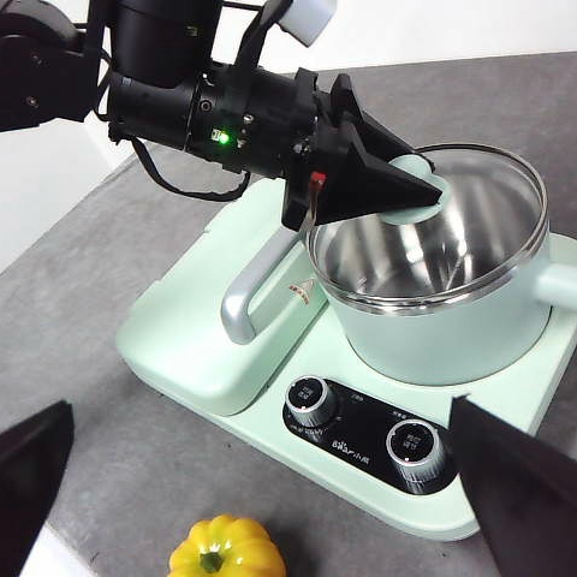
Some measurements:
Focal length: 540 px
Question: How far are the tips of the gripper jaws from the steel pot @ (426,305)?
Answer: About 0.224 m

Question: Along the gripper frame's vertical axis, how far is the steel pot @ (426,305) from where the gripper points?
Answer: 0.056 m down

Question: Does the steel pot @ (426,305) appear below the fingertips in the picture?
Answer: No

